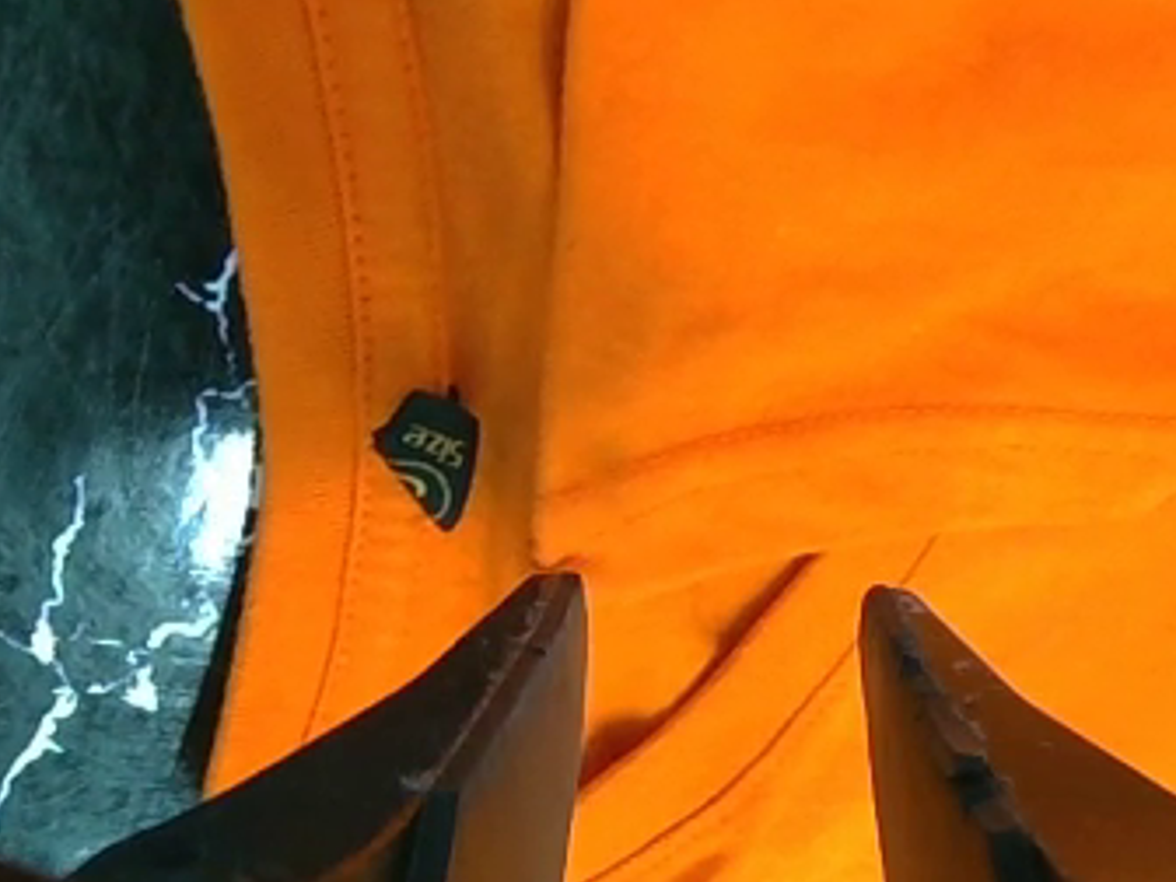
The horizontal direction the orange cloth at [911, 61] must move in the image to reach the small dark label is left.
Considering only the image's vertical axis, the way the small dark label lies from the orange cloth at [911, 61] is down.
